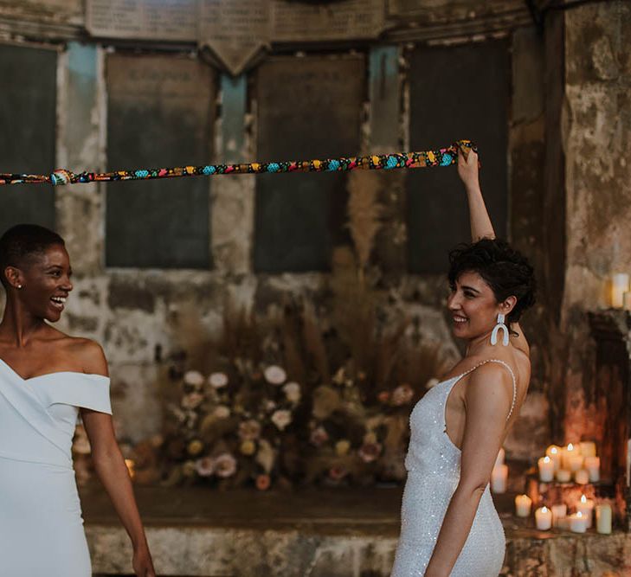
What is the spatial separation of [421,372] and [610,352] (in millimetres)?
1399

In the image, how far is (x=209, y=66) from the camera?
20.5 ft

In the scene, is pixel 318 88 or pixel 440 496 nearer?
pixel 440 496

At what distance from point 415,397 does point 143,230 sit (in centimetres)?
231

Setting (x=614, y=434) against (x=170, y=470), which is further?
(x=170, y=470)

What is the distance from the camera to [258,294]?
20.2 feet

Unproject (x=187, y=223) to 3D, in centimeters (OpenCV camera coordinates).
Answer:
(-93, -47, 623)

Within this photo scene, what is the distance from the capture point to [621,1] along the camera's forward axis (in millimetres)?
4723

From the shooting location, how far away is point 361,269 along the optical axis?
6008 mm

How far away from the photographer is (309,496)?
197 inches

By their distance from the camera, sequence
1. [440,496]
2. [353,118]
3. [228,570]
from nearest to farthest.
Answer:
[440,496], [228,570], [353,118]

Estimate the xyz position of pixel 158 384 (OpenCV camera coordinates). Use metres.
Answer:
(-1.10, 0.67, 6.02)

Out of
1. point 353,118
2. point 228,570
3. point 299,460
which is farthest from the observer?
point 353,118

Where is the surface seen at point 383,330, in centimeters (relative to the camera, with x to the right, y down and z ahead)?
(47, 29, 596)

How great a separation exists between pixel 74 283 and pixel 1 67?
61.7 inches

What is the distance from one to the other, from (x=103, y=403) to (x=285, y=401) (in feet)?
9.93

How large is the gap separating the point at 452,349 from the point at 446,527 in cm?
383

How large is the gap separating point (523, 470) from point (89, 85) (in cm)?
395

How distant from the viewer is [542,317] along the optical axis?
5.27 metres

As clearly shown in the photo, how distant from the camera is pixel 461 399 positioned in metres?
2.14

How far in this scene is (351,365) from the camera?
5.64 meters

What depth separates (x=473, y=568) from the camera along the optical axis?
214cm

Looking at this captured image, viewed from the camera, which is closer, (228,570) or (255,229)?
(228,570)
